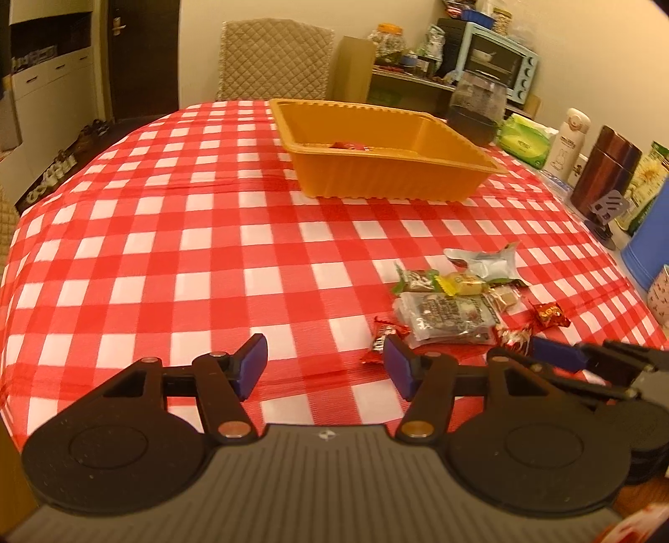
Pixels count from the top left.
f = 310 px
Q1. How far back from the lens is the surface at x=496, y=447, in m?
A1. 0.048

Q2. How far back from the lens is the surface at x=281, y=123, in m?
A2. 0.317

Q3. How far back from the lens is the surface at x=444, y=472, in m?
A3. 0.045

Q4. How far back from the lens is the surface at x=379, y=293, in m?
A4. 0.248

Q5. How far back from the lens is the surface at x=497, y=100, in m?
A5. 0.542

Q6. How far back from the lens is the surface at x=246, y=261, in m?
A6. 0.253

